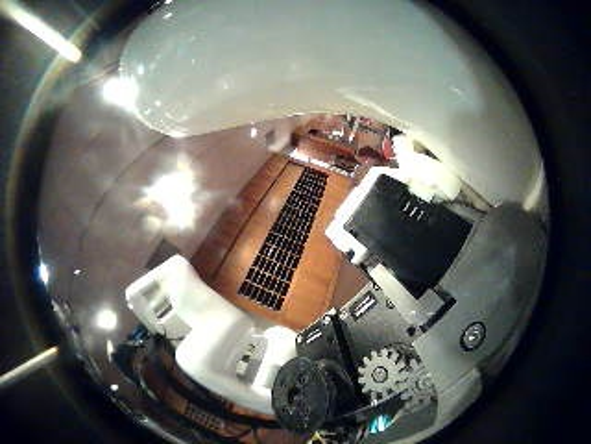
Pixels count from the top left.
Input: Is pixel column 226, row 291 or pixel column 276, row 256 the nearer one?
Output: Pixel column 226, row 291.
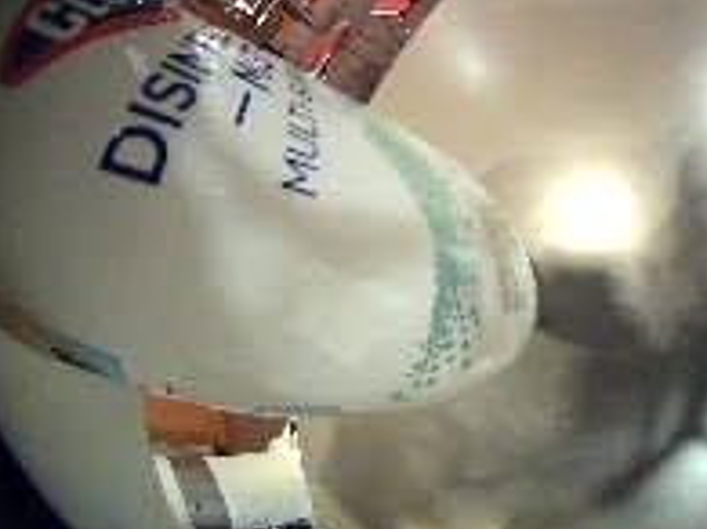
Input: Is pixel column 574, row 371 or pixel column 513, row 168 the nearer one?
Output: Pixel column 574, row 371.
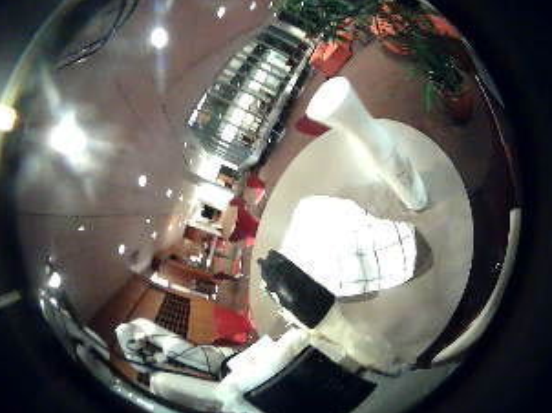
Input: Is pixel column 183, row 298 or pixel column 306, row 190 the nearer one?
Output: Pixel column 306, row 190.
